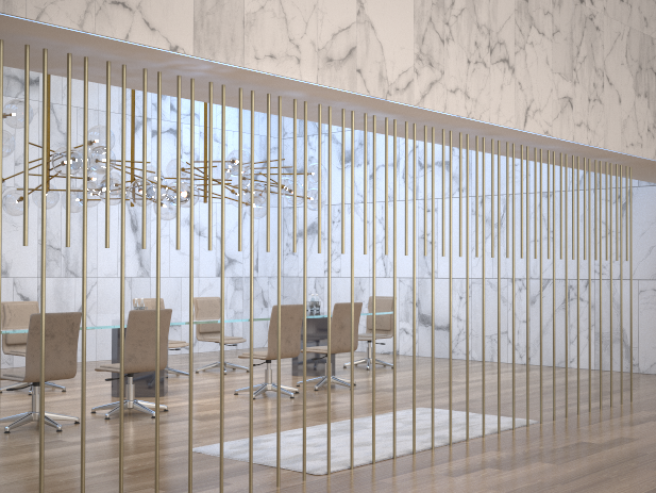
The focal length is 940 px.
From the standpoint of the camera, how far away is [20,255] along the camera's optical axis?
516 inches

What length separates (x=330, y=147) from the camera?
20.7ft

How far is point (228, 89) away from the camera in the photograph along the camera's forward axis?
19.7 ft

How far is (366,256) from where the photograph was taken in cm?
1580

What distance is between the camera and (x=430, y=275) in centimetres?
1494

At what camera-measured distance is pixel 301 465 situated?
645 centimetres

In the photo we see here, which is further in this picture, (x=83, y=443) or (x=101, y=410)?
(x=101, y=410)

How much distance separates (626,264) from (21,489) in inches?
366

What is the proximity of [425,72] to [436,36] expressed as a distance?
1.02ft

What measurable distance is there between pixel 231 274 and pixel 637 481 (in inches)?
422

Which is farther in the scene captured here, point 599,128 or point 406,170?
point 599,128

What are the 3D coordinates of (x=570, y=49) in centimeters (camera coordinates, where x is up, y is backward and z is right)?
(173, -833, 213)

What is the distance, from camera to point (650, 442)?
7.51m

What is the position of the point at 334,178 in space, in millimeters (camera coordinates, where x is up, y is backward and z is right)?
(1175, -16301, 109)

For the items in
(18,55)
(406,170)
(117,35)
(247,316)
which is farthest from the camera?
(247,316)

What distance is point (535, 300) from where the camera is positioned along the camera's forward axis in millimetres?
13707

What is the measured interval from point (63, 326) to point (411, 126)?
3376mm

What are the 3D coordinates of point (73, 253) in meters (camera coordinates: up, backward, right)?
(-0.11, -13.76, -3.72)

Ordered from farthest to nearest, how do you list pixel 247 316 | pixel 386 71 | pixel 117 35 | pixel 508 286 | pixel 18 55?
pixel 508 286
pixel 247 316
pixel 386 71
pixel 18 55
pixel 117 35

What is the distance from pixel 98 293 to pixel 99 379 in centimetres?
267

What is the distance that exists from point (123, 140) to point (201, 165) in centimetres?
1068

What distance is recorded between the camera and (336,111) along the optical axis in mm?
6798
